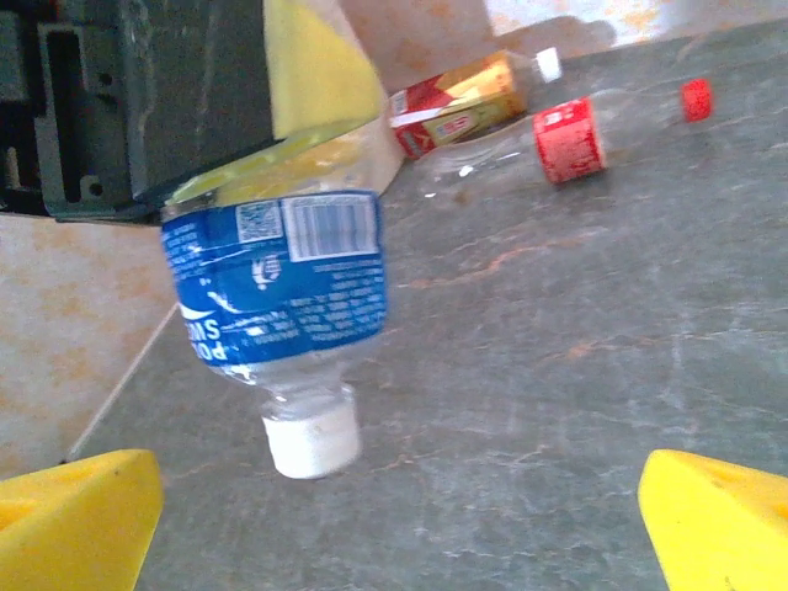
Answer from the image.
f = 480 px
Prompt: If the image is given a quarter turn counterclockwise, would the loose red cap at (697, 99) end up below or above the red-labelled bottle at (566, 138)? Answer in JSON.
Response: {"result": "above"}

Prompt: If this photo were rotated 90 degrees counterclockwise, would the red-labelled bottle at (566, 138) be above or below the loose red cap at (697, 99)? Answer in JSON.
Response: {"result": "below"}

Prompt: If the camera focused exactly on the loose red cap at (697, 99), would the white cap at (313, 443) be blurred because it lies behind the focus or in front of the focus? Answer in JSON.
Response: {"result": "in front of the focus"}

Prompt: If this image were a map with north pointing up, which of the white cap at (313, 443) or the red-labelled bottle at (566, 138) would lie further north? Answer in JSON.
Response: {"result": "the red-labelled bottle"}

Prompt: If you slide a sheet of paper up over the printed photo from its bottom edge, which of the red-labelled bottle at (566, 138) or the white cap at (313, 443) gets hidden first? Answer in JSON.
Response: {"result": "the white cap"}

